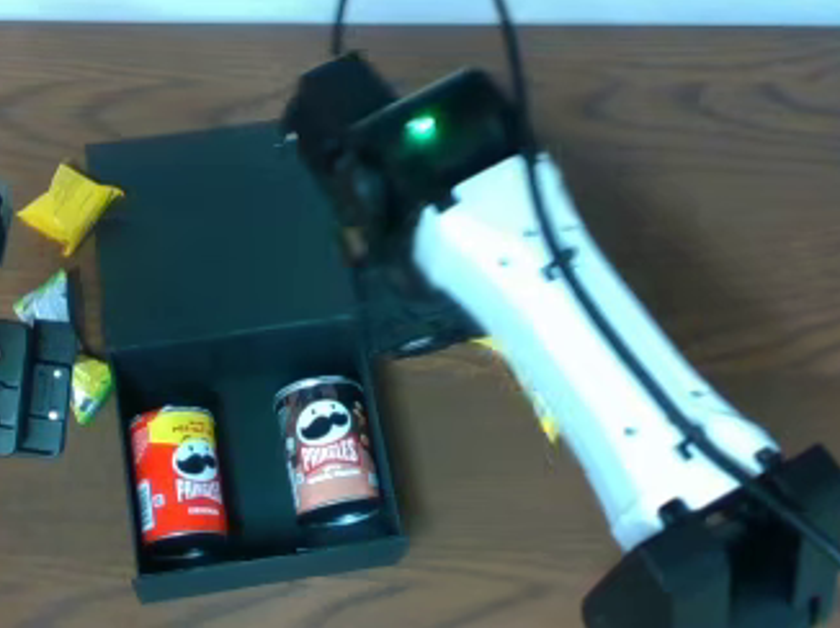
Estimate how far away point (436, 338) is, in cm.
71.2
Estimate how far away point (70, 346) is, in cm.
57.6
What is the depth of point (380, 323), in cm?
71.8
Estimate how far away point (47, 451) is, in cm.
57.6
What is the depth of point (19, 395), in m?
0.55
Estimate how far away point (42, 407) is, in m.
0.57
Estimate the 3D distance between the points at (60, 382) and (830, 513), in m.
0.35
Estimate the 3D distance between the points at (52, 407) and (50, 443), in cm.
1.8
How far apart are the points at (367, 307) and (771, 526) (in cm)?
28.6
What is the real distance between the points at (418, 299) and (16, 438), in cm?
23.9
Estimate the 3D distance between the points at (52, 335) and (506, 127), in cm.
23.6
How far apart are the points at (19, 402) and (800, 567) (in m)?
0.35
